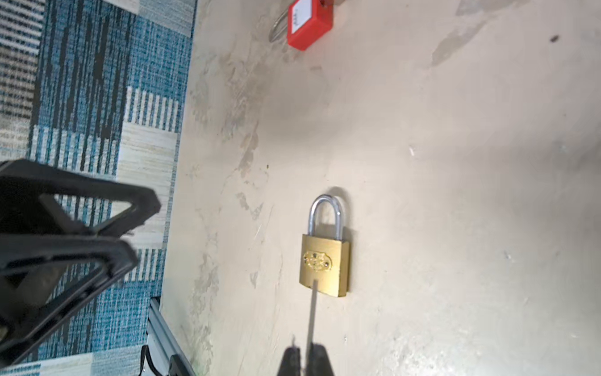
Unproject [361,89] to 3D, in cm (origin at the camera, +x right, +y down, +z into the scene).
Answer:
(4.9, -7.3, 24.1)

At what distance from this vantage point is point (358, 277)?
0.224 m

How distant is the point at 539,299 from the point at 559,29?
120 mm

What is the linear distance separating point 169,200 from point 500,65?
2.270 ft

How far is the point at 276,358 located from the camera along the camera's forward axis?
0.959ft

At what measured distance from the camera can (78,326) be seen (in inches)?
24.48

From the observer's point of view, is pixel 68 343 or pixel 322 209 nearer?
pixel 322 209

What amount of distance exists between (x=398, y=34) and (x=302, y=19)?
10.2 cm

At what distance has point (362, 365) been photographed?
21.1 centimetres

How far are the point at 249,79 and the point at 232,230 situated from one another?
0.188 metres

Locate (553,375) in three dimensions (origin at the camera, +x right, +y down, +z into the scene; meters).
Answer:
(0.112, 0.078, 0.130)

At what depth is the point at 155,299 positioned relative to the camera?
0.696 meters

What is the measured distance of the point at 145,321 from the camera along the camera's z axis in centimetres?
69.7

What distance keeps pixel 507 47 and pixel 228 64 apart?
39.7cm

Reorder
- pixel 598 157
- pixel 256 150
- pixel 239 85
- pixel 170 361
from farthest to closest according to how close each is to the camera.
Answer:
pixel 170 361 > pixel 239 85 > pixel 256 150 > pixel 598 157

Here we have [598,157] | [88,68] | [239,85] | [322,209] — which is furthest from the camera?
[88,68]

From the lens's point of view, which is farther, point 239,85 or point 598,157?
point 239,85

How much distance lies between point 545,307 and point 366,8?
0.740 feet

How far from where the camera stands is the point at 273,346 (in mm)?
299

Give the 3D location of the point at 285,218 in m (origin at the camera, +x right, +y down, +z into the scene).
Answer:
(-0.015, 0.029, 0.306)

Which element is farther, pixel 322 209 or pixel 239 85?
pixel 239 85

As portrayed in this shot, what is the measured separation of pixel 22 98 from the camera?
550mm

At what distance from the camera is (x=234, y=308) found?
14.63 inches
